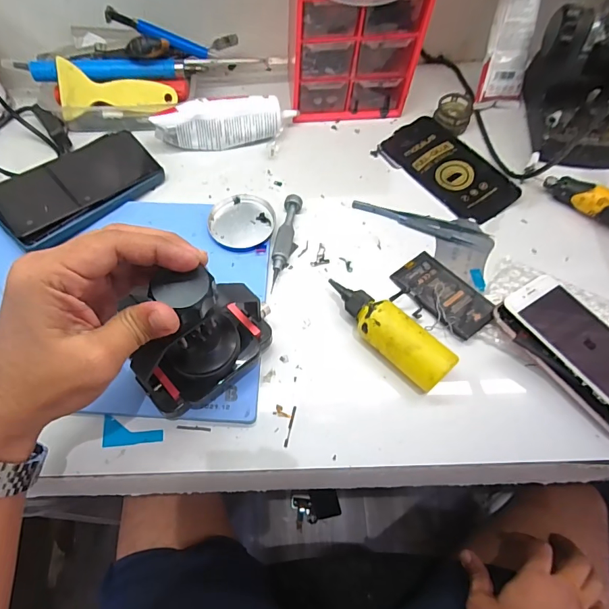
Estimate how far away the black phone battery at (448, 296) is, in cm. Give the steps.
Opposite edges: (405, 264), (483, 327)
Actual span across the line of sight ≈ 8.9 cm
Apparent span = √((483 - 405)² + (327 - 264)²) = 100 px
Focal length ≈ 410 px
Depth = focal length · actual span / apparent span = 410 · 8.9 / 100 = 36.5 cm
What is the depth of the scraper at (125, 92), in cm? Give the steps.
Opposite edges: (59, 99), (177, 92)
Actual span across the line of sight ≈ 12.9 cm
Apparent span = √((177 - 59)² + (99 - 92)²) = 118 px
Depth = focal length · actual span / apparent span = 410 · 12.9 / 118 = 44.8 cm
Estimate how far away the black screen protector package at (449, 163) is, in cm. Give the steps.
Opposite edges: (398, 128), (502, 212)
Actual span across the line of sight ≈ 13.9 cm
Apparent span = √((502 - 398)² + (212 - 128)²) = 134 px
Depth = focal length · actual span / apparent span = 410 · 13.9 / 134 = 42.5 cm
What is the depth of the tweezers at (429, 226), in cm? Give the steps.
Opposite edges: (353, 208), (490, 237)
Actual span across the line of sight ≈ 13.7 cm
Apparent span = √((490 - 353)² + (237 - 208)²) = 140 px
Depth = focal length · actual span / apparent span = 410 · 13.7 / 140 = 40.1 cm
